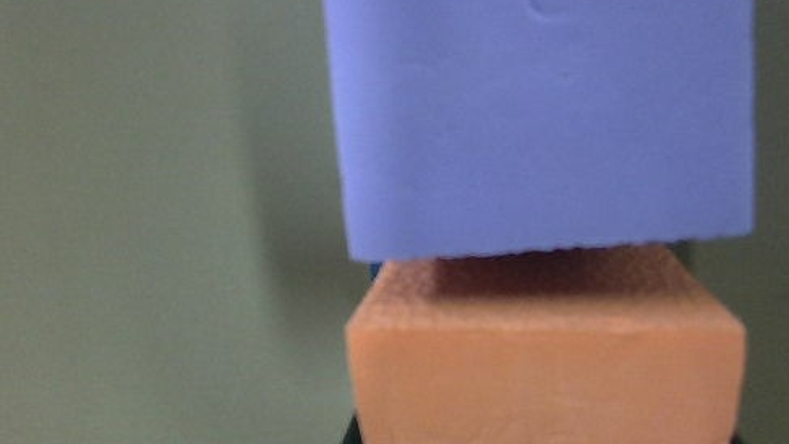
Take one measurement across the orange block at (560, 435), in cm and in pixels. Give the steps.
Actual size ≈ 5.6 cm
Edges: (362, 435), (733, 435)
Size in pixels = 733 − 362 = 371 px
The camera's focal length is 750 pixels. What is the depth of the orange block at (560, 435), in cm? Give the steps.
Distance = focal length × actual size / size in pixels = 750 × 5.6 / 371 = 11.3 cm
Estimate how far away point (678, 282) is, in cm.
12.2
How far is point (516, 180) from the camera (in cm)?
9.9
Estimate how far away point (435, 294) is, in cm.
12.0
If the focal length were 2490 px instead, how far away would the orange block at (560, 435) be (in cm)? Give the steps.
Distance = focal length × actual size / size in pixels = 2490 × 5.6 / 371 = 37.6 cm
